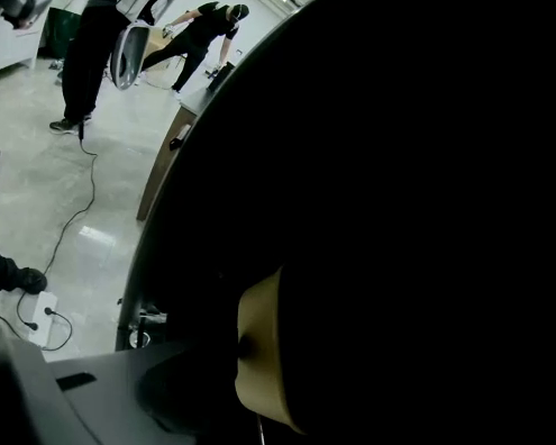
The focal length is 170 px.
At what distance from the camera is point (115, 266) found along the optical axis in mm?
631

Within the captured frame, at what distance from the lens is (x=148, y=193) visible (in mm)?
783

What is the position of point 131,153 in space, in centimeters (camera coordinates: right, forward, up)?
(-111.3, 103.4, 57.3)

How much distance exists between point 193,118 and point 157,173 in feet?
1.118

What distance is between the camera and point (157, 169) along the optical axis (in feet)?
2.322

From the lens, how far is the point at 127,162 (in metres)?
0.971

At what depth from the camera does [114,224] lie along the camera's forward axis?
72.6 cm

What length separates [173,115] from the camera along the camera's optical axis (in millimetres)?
1680

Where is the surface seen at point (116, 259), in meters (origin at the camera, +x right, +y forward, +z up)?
(-0.836, 0.654, -0.165)

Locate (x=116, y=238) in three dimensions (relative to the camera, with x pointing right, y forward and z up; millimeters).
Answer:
(-876, 701, -63)

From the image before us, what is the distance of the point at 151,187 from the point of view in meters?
0.763

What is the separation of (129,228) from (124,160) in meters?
0.592

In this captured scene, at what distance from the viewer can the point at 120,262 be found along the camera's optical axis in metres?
0.665

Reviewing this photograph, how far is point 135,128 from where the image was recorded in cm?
116.4
